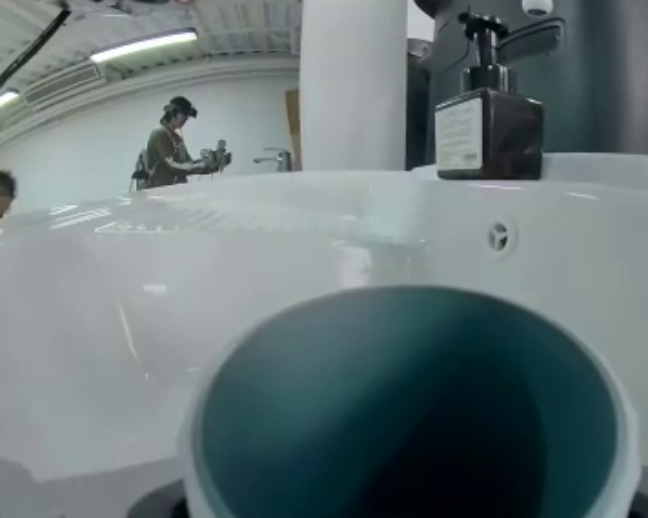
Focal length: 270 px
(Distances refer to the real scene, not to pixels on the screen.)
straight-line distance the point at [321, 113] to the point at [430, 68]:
10.5 inches
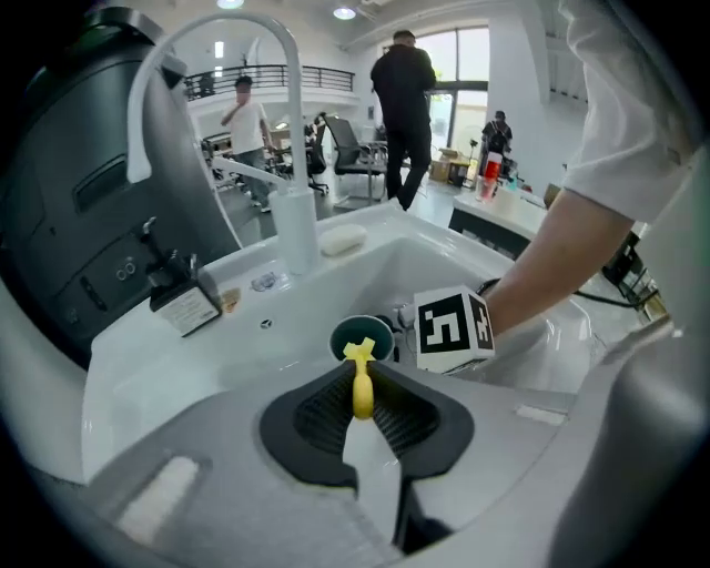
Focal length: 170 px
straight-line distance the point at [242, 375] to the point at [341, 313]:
7.6 inches
